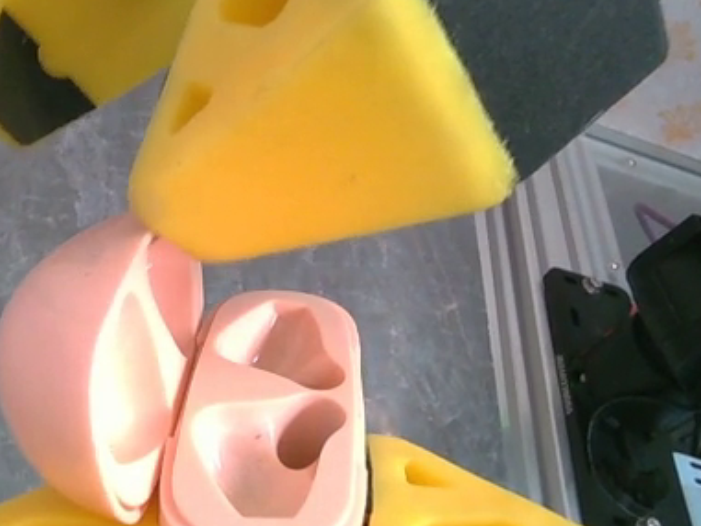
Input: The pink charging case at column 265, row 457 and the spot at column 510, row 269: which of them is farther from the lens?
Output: spot at column 510, row 269
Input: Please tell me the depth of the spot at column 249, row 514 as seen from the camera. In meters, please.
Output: 0.073
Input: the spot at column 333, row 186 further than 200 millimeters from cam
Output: No
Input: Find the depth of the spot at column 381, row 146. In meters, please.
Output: 0.074
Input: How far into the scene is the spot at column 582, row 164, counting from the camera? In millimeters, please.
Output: 683
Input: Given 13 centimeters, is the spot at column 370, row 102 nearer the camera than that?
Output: Yes
